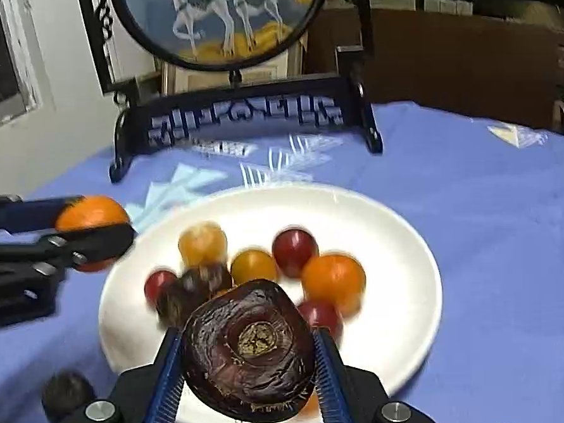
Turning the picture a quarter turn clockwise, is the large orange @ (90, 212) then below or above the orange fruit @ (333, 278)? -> above
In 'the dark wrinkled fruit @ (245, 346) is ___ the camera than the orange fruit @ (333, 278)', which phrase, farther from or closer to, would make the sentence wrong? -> farther from
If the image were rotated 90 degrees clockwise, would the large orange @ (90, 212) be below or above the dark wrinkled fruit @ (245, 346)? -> above
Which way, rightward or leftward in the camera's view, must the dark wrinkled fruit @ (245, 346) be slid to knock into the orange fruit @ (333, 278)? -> rightward
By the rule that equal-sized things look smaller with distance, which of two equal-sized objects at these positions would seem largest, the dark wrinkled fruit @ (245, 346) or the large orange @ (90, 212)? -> the dark wrinkled fruit
